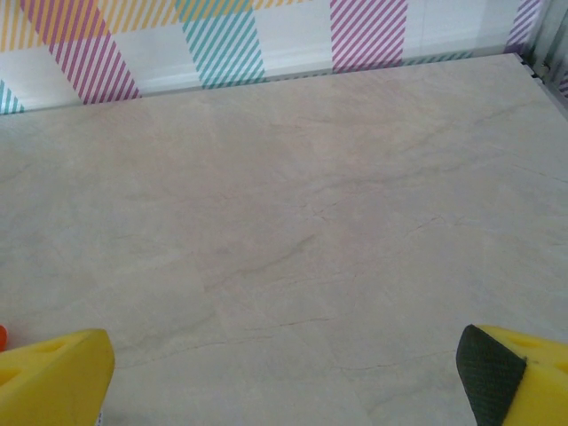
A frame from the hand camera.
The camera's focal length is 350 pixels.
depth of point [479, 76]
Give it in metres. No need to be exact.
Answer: 0.38 m, roughly.
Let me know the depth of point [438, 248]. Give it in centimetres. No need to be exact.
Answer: The camera is 26 cm from point [438, 248].
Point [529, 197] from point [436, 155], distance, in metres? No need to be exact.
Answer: Looks like 0.08 m.
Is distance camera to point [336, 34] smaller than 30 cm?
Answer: No.
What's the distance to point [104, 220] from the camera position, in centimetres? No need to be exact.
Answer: Around 33 cm.
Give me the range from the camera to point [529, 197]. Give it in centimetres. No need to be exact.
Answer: Roughly 27 cm from the viewpoint.
